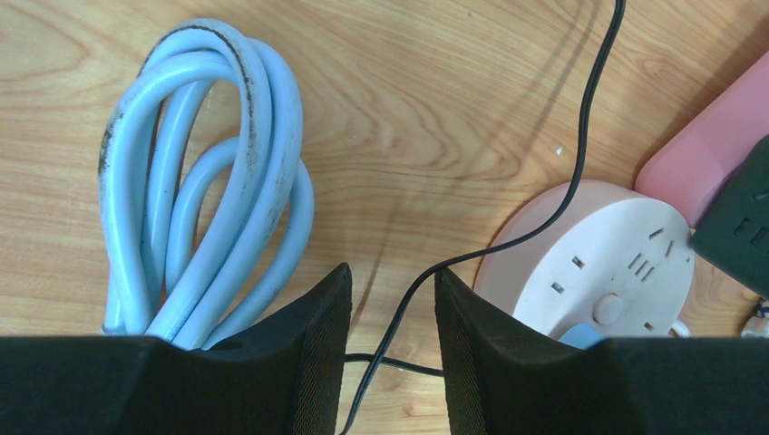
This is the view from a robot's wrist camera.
If the photo were rotated 180 degrees, which side of the plug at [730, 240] would the round white socket hub be on, left or right? right
Which edge of the image, right or left, should be trimmed inward to remove the round white socket hub while keeping the plug? left
